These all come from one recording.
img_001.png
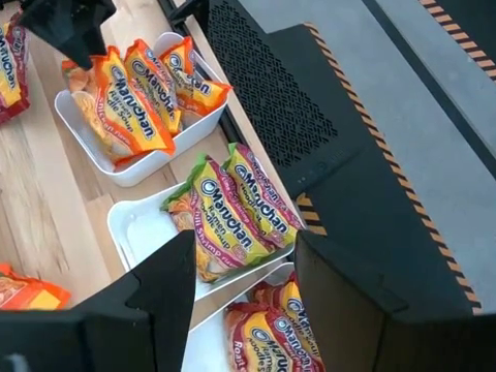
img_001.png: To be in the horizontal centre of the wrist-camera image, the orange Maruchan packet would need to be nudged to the right.
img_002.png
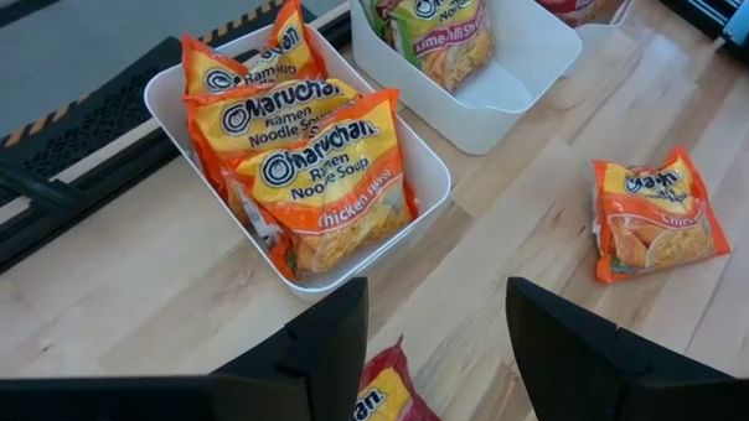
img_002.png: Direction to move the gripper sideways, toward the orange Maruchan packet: right.
